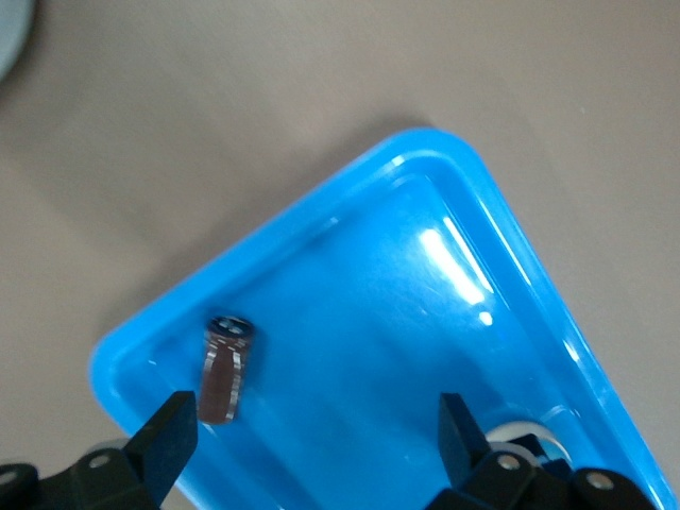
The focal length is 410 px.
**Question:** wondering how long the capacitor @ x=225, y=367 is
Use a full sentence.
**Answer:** The span of the capacitor @ x=225, y=367 along its longest direction is 6.7 cm.

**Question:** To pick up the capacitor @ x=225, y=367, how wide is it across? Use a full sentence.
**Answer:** The real width of the capacitor @ x=225, y=367 is roughly 2.4 cm.

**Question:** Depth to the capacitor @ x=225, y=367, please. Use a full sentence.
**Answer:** From where the picture was taken, the capacitor @ x=225, y=367 is about 24.4 cm away.

